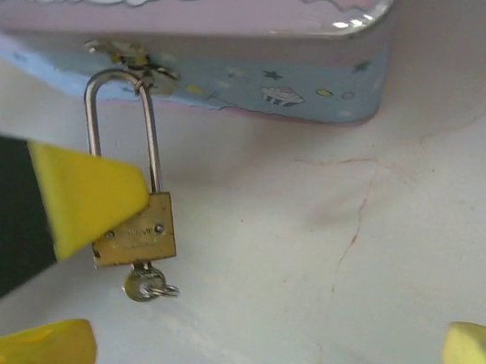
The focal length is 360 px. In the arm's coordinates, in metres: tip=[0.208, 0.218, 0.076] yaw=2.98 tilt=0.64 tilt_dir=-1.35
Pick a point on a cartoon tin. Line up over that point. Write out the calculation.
Cartoon tin: pixel (275, 84)
Going straight down, the gripper lands at: (308, 306)
Gap right in the image ≈ -0.005 m
Gap up in the image ≈ 0.082 m
Image right, in the arm's axes = (cos(yaw), sin(yaw)) = (cos(2.98), sin(2.98)) = (-0.987, 0.161)
Image up, in the arm's axes = (-sin(yaw), cos(yaw)) = (-0.161, -0.987)
Move = gap right · image right + gap up · image up = -0.005 · (-0.987, 0.161) + 0.082 · (-0.161, -0.987) = (-0.008, -0.082) m
Goal = tip + move = (0.208, 0.218) + (-0.008, -0.082) = (0.200, 0.136) m
Length of the move = √((-0.008)² + (-0.082)²) = 0.082 m
Lined up to begin with (within 0.02 m)? 0.082 ≥ 0.02, so no
